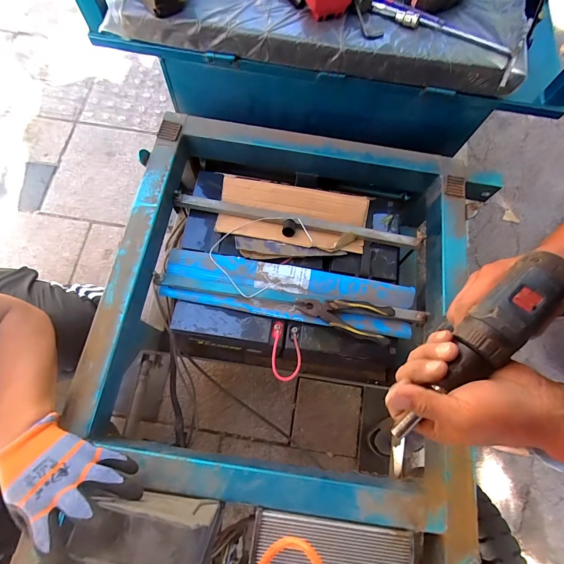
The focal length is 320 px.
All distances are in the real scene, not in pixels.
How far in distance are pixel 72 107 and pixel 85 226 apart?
0.547 m

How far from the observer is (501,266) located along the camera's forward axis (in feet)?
1.106

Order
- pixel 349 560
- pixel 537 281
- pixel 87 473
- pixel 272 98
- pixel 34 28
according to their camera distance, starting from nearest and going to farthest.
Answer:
pixel 537 281, pixel 87 473, pixel 349 560, pixel 272 98, pixel 34 28

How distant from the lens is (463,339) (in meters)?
0.289

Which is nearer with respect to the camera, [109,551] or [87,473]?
[109,551]

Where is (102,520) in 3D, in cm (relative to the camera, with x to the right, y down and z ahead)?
(-20.3, 26.9, 36.1)

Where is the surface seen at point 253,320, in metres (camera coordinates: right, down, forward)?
(-0.056, 0.076, 0.639)

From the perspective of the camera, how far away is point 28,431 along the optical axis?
0.411m

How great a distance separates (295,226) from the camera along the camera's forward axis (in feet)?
2.212

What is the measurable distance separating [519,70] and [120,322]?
78.6 centimetres

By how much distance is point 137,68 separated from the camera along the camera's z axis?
1.346m

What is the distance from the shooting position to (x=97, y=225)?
1169mm

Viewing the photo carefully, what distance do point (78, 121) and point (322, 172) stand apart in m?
1.145

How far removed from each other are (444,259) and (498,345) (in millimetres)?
378

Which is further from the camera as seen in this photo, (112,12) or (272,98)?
(272,98)

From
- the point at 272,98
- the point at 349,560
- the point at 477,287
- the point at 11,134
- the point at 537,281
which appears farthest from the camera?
the point at 11,134

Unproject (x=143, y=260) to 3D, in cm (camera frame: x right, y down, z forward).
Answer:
(-25.1, -4.0, 58.2)

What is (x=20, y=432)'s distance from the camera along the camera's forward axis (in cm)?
42.1

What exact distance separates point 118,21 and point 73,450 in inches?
26.29

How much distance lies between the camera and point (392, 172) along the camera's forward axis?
0.690 m

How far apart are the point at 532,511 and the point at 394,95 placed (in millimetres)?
1205

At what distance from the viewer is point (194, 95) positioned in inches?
26.76

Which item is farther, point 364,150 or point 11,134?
point 11,134
